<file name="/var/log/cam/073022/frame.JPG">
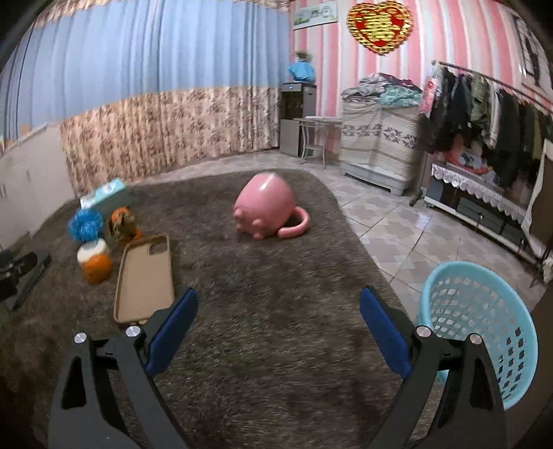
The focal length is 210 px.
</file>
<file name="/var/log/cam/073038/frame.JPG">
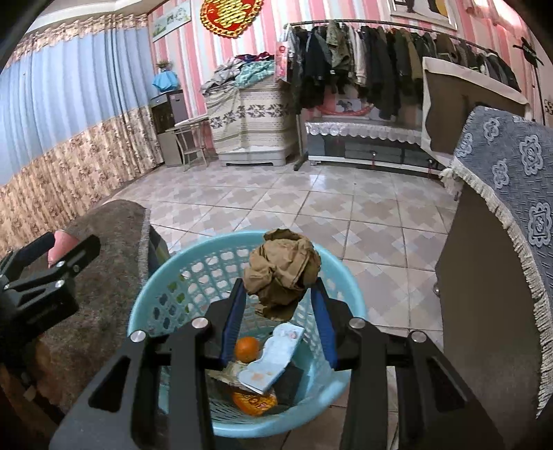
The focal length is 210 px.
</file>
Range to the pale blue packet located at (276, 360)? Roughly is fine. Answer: Roughly 12 inches
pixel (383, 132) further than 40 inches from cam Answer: Yes
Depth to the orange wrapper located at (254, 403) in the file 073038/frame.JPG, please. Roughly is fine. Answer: Roughly 10 inches
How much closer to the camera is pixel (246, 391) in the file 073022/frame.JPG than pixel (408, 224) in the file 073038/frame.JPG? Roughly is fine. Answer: 36 inches
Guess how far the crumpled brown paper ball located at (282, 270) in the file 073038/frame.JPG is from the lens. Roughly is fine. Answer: Roughly 4 inches
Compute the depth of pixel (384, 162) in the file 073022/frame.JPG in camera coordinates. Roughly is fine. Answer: Roughly 67 inches
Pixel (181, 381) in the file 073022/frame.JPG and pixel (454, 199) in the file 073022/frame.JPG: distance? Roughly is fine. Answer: Roughly 81 inches
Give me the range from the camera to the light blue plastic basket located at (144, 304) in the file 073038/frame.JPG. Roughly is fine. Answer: Roughly 8 inches
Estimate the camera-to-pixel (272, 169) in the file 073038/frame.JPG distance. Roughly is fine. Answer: Roughly 74 inches
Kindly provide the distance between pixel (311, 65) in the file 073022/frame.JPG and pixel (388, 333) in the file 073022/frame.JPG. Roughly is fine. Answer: Roughly 124 inches
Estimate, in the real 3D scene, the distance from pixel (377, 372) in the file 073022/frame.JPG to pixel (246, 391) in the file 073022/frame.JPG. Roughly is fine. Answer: Roughly 4 inches
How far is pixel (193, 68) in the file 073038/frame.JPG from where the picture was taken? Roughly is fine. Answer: Roughly 77 inches
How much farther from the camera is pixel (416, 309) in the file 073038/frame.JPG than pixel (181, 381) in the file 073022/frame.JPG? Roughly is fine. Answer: 20 inches
